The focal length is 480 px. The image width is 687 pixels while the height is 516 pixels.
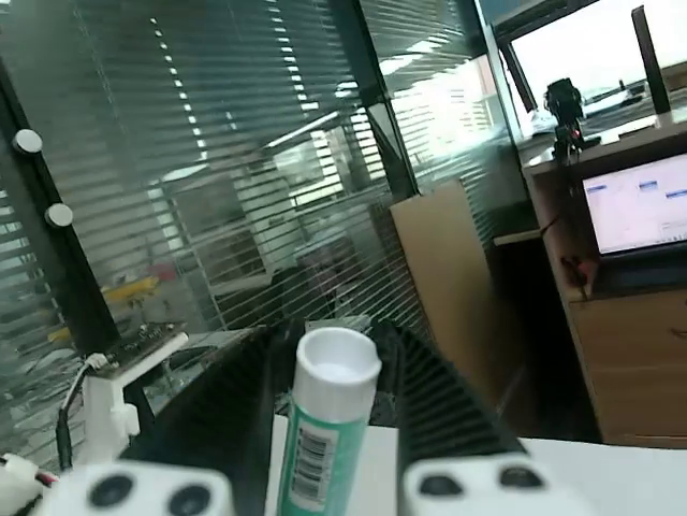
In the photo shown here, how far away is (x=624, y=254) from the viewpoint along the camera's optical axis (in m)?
1.346

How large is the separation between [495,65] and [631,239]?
118.7cm

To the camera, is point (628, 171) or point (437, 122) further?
point (437, 122)

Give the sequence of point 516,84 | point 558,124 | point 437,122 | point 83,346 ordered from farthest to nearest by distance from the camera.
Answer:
point 516,84, point 437,122, point 558,124, point 83,346

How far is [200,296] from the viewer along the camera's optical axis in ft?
2.831

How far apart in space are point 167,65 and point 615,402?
51.60 inches

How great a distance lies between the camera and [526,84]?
7.428 ft

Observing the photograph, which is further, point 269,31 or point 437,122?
point 437,122

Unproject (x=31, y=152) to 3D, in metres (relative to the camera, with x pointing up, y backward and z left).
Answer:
(0.146, -0.668, 0.444)

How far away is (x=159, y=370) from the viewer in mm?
784

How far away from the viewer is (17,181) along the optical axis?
0.667 metres

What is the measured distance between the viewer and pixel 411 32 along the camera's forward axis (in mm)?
1628

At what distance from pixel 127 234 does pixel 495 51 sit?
1958mm

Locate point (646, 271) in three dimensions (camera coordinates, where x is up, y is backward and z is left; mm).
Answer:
(-33, -1224, -738)

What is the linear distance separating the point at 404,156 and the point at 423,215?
0.188 metres

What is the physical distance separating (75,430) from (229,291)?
1.083 ft

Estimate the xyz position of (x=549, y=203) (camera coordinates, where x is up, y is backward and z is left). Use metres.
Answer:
(0.138, -1.227, -0.494)

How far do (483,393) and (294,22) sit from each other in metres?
1.152

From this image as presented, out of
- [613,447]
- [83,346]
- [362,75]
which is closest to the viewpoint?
[613,447]

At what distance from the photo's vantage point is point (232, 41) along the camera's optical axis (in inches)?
39.80

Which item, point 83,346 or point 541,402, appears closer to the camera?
point 83,346

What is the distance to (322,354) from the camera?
4.88 inches

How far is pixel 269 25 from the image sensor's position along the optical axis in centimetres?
110.9
